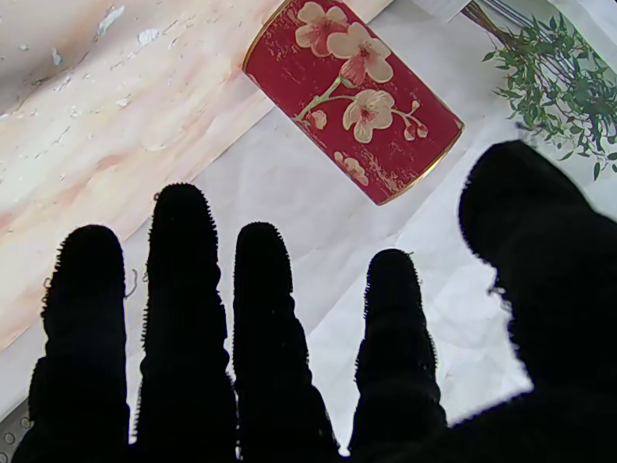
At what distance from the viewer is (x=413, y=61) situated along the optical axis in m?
0.768

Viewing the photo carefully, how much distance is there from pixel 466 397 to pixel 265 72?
455 millimetres

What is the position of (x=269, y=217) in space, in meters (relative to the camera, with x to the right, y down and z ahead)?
(-0.054, -0.019, 0.578)

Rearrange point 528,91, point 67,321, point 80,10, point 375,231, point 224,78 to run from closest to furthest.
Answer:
point 67,321, point 80,10, point 224,78, point 375,231, point 528,91

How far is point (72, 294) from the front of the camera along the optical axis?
0.095 metres

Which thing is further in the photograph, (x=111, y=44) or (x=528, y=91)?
(x=528, y=91)

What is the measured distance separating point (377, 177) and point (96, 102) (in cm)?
22.0

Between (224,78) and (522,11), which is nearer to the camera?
(224,78)

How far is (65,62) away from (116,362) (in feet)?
0.433

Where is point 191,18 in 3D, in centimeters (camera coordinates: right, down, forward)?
(-6.3, -11.5, 22.2)

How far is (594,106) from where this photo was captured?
856 millimetres

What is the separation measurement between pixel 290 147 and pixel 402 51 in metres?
0.310

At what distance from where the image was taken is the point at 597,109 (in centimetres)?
85.5

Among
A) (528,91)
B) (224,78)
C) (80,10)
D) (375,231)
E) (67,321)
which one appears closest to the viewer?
(67,321)

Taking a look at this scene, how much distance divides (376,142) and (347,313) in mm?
275

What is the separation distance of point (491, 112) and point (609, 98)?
0.888 ft

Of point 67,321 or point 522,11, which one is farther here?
point 522,11

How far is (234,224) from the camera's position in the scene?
0.559 meters

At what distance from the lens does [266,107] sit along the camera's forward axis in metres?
0.562

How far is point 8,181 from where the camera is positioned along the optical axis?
7.63 inches

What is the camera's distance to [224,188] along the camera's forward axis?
562 millimetres

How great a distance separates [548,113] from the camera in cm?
81.8

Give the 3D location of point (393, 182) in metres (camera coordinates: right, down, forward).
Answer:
(0.066, -0.040, 0.351)
